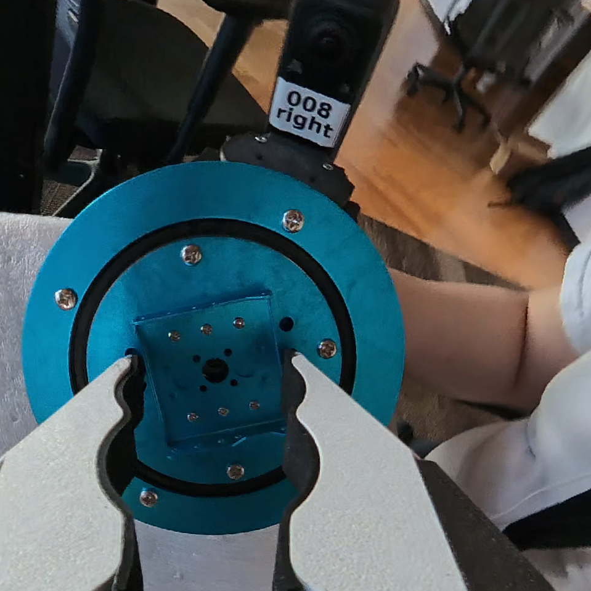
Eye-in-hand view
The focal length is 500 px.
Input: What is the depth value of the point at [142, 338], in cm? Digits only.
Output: 14.3
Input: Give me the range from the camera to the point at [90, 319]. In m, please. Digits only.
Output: 0.142
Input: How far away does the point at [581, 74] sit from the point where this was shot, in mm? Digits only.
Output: 3775
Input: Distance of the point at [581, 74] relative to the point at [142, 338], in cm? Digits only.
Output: 421.5
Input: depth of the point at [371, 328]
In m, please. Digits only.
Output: 0.159
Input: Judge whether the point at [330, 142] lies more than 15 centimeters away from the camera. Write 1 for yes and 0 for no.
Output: 1
